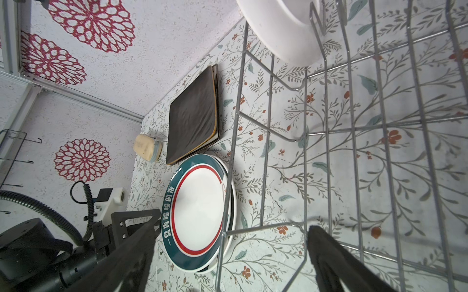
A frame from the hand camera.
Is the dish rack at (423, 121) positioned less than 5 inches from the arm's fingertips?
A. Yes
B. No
B
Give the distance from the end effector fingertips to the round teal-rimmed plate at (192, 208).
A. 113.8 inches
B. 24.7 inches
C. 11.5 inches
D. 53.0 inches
C
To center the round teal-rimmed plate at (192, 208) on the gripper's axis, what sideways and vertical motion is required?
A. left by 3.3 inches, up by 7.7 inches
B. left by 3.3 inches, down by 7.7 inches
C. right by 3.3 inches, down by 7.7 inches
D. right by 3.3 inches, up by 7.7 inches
B
